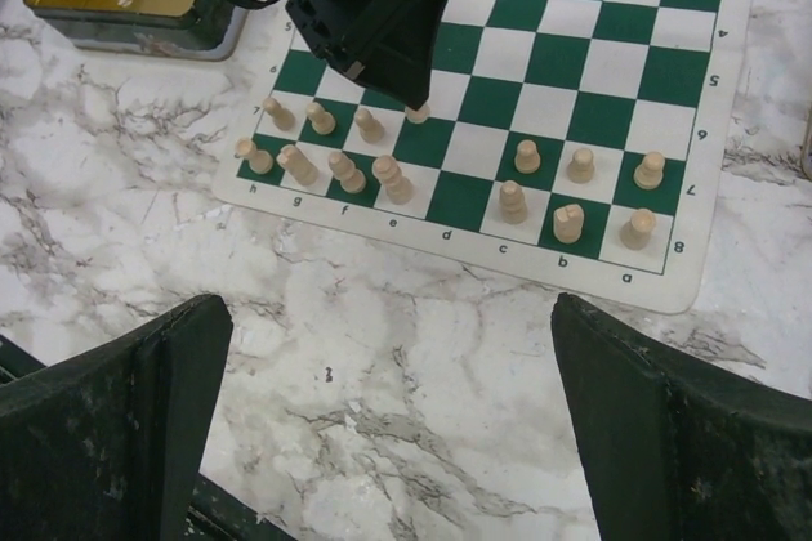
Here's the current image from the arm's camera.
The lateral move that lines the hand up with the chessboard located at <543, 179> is 9.2 centimeters right.
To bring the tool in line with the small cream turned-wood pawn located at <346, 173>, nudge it left.
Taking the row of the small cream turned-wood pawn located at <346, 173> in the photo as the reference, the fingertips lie below it.
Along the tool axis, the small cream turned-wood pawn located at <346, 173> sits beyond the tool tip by 18.1 centimeters.
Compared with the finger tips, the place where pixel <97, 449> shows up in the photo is lower.
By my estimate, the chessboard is 35.8 centimeters from the camera.
